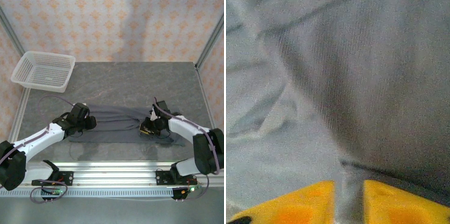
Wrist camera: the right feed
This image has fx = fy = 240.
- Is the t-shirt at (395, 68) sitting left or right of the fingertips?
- Right.
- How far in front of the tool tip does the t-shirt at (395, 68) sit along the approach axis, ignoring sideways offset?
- 0.023 m.
